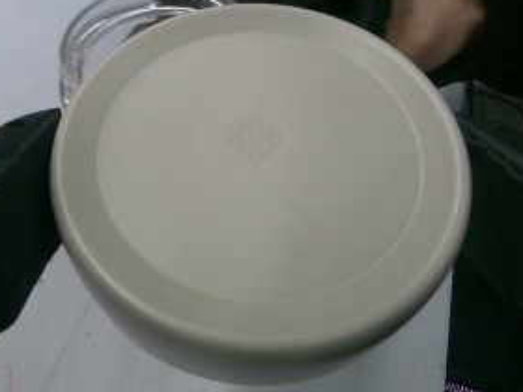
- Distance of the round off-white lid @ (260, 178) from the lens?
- 3.0in
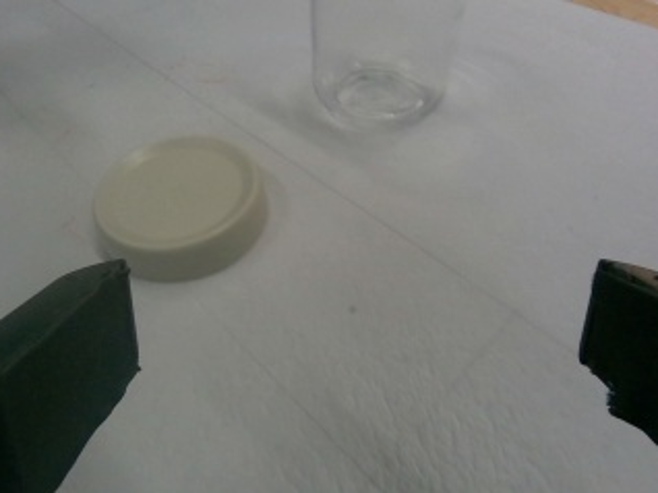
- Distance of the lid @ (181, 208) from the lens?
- 8.3in
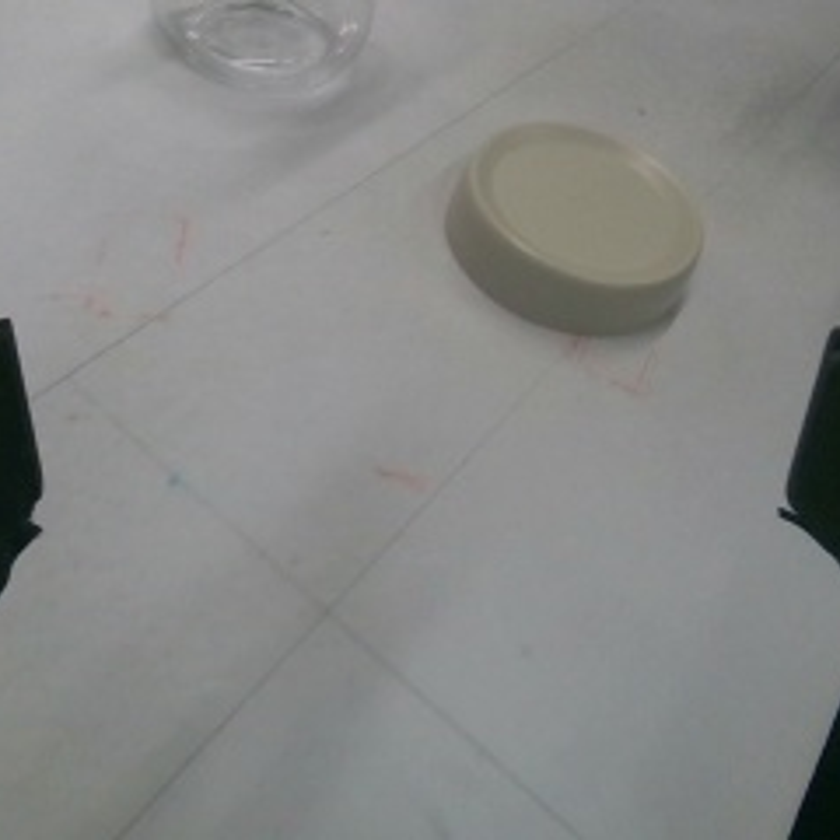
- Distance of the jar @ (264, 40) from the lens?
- 11.8in
